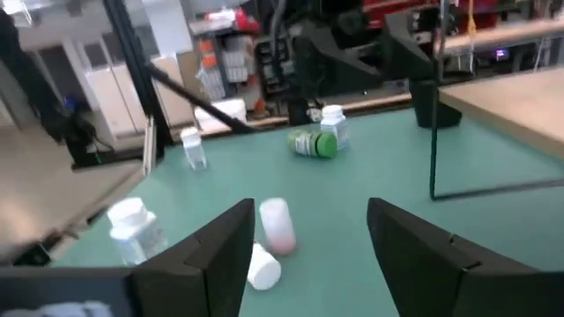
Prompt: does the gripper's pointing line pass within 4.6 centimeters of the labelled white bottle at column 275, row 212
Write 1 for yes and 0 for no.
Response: 0

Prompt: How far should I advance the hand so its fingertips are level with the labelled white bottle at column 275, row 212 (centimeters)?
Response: Roughly 17.2 centimeters.

